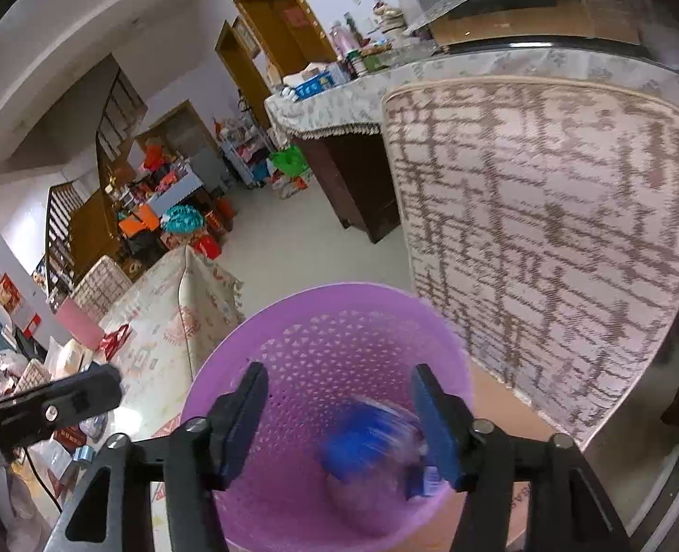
Determine the distance from the surface at <557, 146> to the surface at <403, 221>.

I get 0.3 metres.

Determine the distance from the surface at <144, 82> to the surface at <293, 111>.

I get 4.2 metres.

Determine the distance from the surface at <378, 180> to the surface at <218, 258>.

I get 1.8 metres.

Find the distance between the surface at <378, 180> and the camera.

Roughly 1.5 metres.

Find which of the surface at <293, 111> and the surface at <350, 330> lies farther from the camera.

That's the surface at <293, 111>.

